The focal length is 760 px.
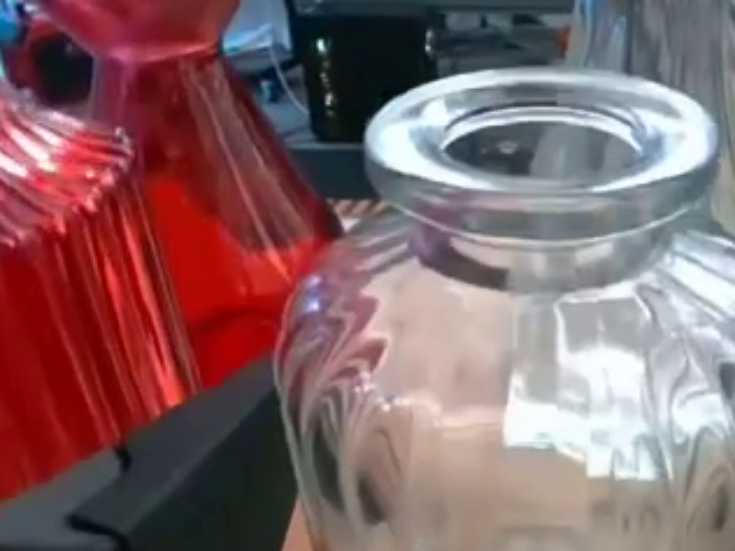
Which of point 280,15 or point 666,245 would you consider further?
point 280,15

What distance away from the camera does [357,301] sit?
0.275 feet

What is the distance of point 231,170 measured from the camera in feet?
0.52

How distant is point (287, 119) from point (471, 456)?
3202 mm

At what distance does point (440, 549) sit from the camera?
80 mm

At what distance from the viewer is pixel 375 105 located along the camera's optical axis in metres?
2.83

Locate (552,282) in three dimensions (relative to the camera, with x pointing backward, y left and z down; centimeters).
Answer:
(-7.5, -1.9, 0.1)

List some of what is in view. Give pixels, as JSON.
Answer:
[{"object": "clear vase", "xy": [543, 412]}]

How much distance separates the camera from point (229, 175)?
6.30 inches

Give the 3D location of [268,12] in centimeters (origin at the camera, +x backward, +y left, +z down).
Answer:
(-377.9, 48.0, -130.7)

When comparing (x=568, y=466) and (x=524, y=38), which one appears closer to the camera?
(x=568, y=466)

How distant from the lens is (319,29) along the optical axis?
9.001 feet

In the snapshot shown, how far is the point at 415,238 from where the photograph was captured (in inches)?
3.21

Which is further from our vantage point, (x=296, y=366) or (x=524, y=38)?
(x=524, y=38)

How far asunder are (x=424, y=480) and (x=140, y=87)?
0.10 metres

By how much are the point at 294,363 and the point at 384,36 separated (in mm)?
2720

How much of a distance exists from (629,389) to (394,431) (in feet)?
0.08

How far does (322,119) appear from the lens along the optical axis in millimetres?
2945
